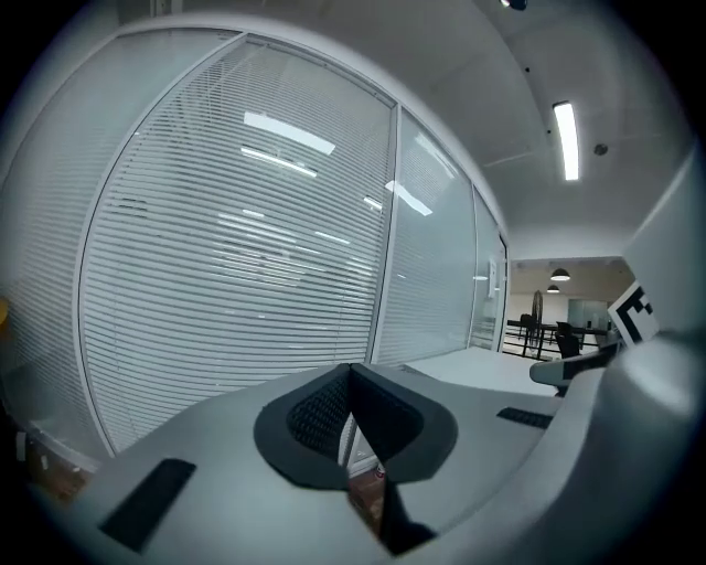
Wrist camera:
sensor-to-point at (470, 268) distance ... 104.9 centimetres
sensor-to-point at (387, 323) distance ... 64.5 centimetres
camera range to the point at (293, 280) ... 46.1 centimetres
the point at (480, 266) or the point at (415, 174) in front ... the point at (415, 174)
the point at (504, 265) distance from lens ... 183.1 centimetres
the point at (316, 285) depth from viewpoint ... 49.8 centimetres
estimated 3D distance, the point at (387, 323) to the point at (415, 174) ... 75.2 centimetres
